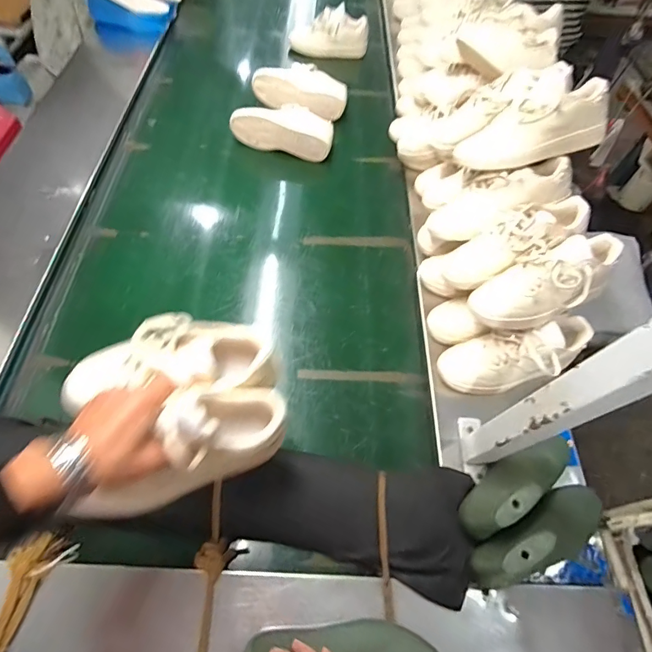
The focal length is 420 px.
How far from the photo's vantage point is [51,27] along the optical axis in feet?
4.958

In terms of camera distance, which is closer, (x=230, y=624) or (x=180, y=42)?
(x=230, y=624)

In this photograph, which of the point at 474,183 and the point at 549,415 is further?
the point at 474,183

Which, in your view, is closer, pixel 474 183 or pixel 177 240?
pixel 474 183

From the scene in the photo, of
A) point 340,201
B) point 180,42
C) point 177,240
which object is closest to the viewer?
point 177,240

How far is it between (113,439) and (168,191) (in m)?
0.798

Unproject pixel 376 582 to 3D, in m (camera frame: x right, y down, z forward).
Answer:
(0.072, 0.367, 0.612)

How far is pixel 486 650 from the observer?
23.34 inches

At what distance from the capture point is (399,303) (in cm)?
89.8

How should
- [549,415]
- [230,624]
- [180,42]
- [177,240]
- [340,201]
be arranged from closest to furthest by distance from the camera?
[549,415] → [230,624] → [177,240] → [340,201] → [180,42]

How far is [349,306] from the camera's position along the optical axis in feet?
2.940

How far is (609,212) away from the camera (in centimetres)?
175.9

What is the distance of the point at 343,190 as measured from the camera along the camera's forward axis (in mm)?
1062

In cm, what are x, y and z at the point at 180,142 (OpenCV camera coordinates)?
(-39.4, -49.7, 109.6)

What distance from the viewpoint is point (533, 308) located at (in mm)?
692

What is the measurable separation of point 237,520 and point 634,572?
615 millimetres

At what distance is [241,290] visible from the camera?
0.897m

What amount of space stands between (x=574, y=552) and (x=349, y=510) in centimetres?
34.6

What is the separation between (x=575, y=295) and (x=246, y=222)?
68.7cm

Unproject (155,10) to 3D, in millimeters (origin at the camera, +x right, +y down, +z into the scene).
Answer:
(-560, -1037, 1317)

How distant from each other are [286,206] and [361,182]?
0.213m

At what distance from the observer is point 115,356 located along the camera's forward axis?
1.640 feet

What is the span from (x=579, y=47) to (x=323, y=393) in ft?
6.310
